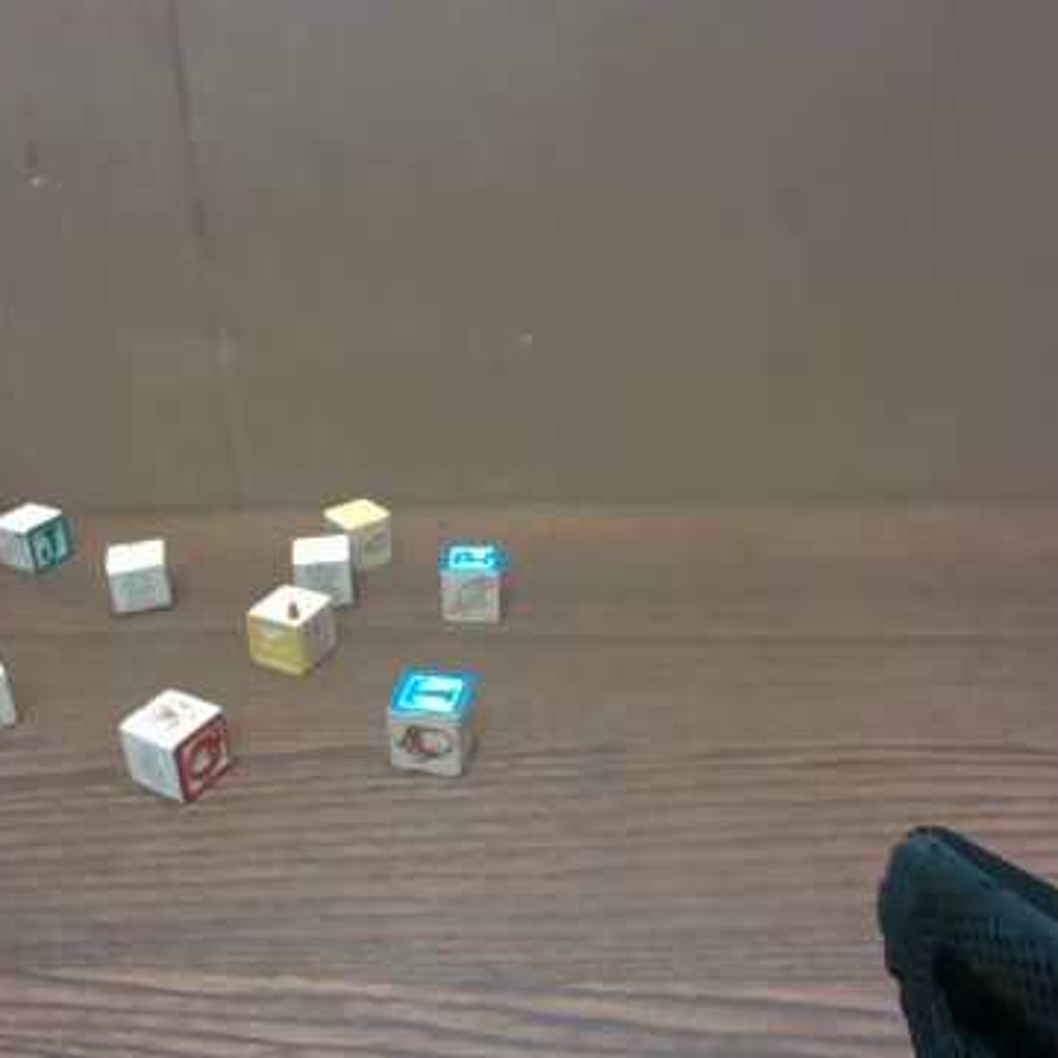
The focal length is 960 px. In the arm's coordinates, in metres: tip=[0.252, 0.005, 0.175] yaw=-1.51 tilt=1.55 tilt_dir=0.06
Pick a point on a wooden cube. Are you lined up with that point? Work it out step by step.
Wooden cube: at (174, 736)
Where the gripper would land if it went straight down: below the image
Offset right in the image ~ -0.108 m
Offset up in the image ~ 0.233 m
Image right, in the arm's axes = (cos(yaw), sin(yaw)) = (cos(-1.51), sin(-1.51)) = (0.061, -0.998)
Image up, in the arm's axes = (-sin(yaw), cos(yaw)) = (0.998, 0.061)
Move = offset right * image right + offset up * image up = -0.108 * (0.061, -0.998) + 0.233 * (0.998, 0.061) = (0.226, 0.122) m
New position = tip + move = (0.252, 0.005) + (0.226, 0.122) = (0.478, 0.127) m
Length of the move = sqrt(0.226**2 + 0.122**2) = 0.257 m
Lined up (within 0.02 m)? 0.257 >= 0.02, so no
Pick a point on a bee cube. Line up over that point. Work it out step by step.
Bee cube: at (427, 721)
Where the gripper would land if it went straight down: below the image
Offset right in the image ~ -0.008 m
Offset up in the image ~ 0.242 m
Image right, in the arm's axes = (cos(yaw), sin(yaw)) = (cos(-1.51), sin(-1.51)) = (0.061, -0.998)
Image up, in the arm's axes = (-sin(yaw), cos(yaw)) = (0.998, 0.061)
Move = offset right * image right + offset up * image up = -0.008 * (0.061, -0.998) + 0.242 * (0.998, 0.061) = (0.241, 0.023) m
New position = tip + move = (0.252, 0.005) + (0.241, 0.023) = (0.493, 0.028) m
Length of the move = sqrt(0.241**2 + 0.023**2) = 0.242 m
Lined up before the move (within 0.02 m)? 0.242 >= 0.02, so no
